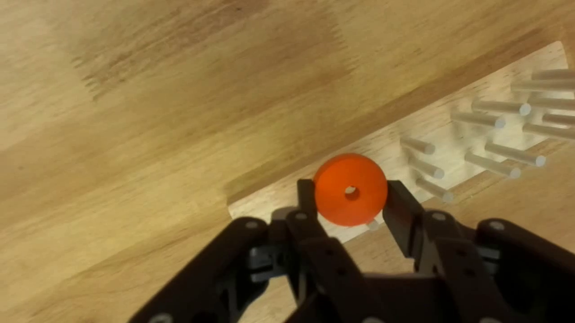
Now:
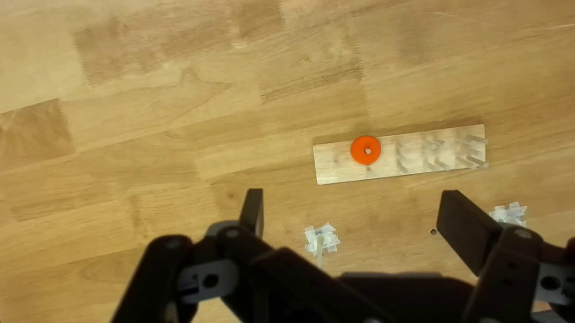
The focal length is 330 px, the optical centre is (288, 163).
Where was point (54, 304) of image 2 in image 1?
out of view
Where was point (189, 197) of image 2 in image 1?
out of view
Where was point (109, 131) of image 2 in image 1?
out of view
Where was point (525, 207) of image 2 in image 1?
out of view
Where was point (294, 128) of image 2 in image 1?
[192, 139]
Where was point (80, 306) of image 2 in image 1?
out of view
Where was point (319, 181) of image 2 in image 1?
hidden
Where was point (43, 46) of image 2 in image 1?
out of view
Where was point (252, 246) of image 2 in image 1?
on the gripper
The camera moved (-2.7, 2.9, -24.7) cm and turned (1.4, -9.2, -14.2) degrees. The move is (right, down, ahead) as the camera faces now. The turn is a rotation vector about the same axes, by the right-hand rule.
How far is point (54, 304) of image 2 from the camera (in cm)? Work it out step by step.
Same point in image 1: out of view, so can't triangulate
Depth by eye ~ 51.6 cm
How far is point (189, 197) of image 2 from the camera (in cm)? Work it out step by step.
Same point in image 1: out of view, so can't triangulate
Depth by eye ~ 46.7 cm
